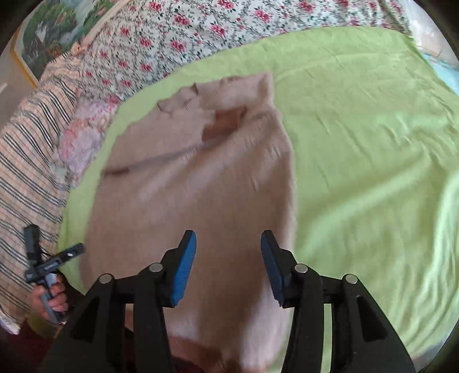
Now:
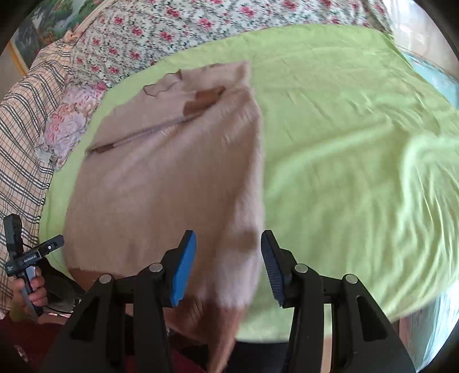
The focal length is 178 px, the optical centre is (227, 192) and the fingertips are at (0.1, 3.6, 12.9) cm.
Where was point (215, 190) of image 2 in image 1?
[242, 242]
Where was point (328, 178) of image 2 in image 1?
[364, 238]
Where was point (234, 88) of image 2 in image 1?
[258, 110]
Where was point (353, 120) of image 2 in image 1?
[392, 155]
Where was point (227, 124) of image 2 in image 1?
[252, 159]
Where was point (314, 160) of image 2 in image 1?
[352, 215]
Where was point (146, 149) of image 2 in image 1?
[164, 178]
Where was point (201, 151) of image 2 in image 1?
[225, 190]
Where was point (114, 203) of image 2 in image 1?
[132, 235]
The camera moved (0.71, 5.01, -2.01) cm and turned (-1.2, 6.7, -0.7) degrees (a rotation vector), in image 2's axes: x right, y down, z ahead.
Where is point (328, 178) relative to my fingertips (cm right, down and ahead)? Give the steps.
In image 1: (364, 238)
Lens distortion: too large to triangulate
Depth by eye ≈ 14.5 cm
Right of the camera ≈ 9.3 cm
Down from the camera ≈ -1.3 cm
From the fingertips = (right, down, depth) − fingertips = (9.3, -1.3, 14.5) − (0.1, 3.6, 12.9) = (9.2, -4.9, 1.6) cm
Would the fingertips close on that exact spot? no
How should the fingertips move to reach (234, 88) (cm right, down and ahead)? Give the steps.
In image 1: (258, 110)
Lens distortion: too large to triangulate
Depth by eye ≈ 27.8 cm
Right of the camera ≈ 1.2 cm
Down from the camera ≈ -18.6 cm
From the fingertips = (right, down, depth) − fingertips = (1.2, -18.6, 27.8) − (0.1, 3.6, 12.9) = (1.1, -22.2, 14.9) cm
Would the fingertips close on that exact spot? no
